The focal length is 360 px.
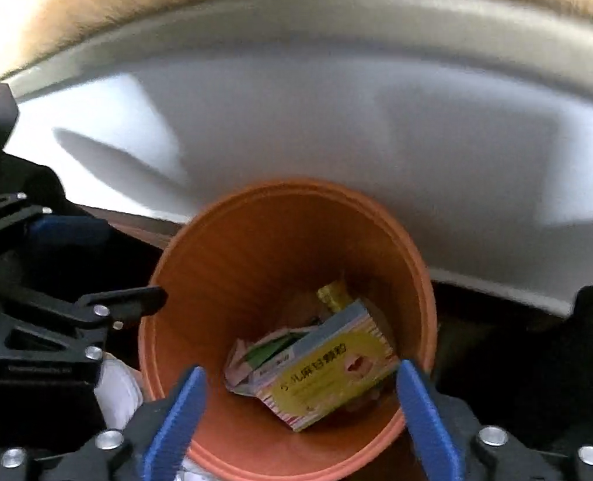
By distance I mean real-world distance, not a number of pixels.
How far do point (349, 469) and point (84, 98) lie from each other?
0.331 m

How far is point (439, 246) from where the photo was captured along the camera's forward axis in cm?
32.0

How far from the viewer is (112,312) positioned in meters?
0.154

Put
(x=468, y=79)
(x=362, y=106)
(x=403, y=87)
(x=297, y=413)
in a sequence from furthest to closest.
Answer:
1. (x=297, y=413)
2. (x=362, y=106)
3. (x=403, y=87)
4. (x=468, y=79)

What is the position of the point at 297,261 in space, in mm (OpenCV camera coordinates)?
(1, 24, 402)

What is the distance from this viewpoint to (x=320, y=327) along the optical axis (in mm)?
345

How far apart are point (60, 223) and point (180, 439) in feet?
0.557

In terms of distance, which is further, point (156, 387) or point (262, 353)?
point (262, 353)

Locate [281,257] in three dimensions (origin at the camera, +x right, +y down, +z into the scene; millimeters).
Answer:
(-16, 18, 388)

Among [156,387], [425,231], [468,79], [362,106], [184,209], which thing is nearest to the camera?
[468,79]

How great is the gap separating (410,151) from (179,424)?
0.610 feet

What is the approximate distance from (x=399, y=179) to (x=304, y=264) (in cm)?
19.4

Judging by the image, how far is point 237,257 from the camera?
1.167 ft

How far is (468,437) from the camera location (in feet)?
0.224

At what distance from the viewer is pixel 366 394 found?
35.2cm

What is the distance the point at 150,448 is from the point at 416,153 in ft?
0.648

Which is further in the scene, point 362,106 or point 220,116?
point 220,116

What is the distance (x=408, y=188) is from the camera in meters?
0.244

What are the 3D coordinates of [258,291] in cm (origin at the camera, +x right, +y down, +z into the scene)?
(-4.4, 5.9, 41.1)

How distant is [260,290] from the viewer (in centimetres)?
41.1

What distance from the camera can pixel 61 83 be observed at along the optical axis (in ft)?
0.658

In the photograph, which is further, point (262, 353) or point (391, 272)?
point (262, 353)
